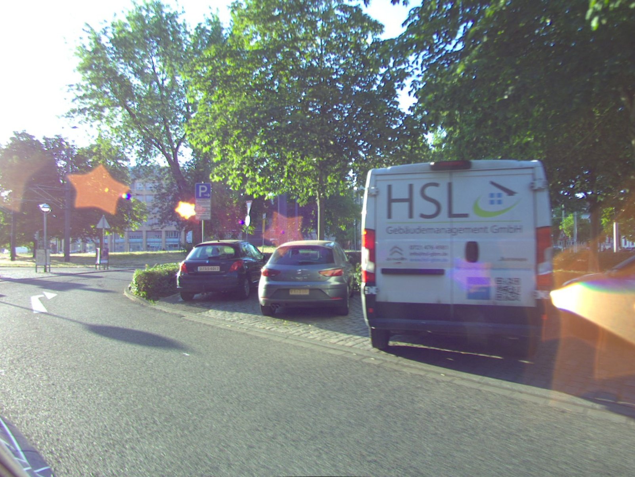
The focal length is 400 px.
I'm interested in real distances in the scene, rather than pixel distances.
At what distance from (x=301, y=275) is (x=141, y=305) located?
497 centimetres

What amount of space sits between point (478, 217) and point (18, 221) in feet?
214

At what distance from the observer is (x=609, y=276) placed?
5.23 meters

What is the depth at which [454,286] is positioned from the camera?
425cm

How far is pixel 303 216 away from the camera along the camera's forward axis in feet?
133

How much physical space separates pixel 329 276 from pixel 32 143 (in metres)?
55.4

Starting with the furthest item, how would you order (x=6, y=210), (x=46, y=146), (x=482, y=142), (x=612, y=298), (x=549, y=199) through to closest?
(x=6, y=210) > (x=46, y=146) > (x=482, y=142) > (x=612, y=298) > (x=549, y=199)

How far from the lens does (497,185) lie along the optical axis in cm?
417

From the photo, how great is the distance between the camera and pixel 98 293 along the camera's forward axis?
41.2 feet

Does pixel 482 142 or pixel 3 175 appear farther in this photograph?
pixel 3 175

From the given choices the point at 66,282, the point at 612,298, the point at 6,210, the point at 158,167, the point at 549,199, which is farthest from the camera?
the point at 6,210

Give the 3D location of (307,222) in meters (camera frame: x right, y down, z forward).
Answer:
(-0.99, -1.60, 40.88)

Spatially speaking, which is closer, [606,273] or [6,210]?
[606,273]

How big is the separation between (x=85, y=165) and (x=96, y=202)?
4.30 metres

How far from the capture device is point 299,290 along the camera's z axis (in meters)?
7.12

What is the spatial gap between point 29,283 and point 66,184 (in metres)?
26.7

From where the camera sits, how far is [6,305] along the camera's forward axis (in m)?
10.4

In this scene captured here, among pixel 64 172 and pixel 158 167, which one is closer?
pixel 158 167

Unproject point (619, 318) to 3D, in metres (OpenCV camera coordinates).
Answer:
(3.90, 1.00, 5.04)

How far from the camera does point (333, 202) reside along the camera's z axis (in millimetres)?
41562

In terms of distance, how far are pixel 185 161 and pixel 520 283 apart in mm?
39800

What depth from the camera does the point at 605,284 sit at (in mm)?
5223

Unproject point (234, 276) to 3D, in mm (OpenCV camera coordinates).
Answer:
(-1977, 880, 9521)
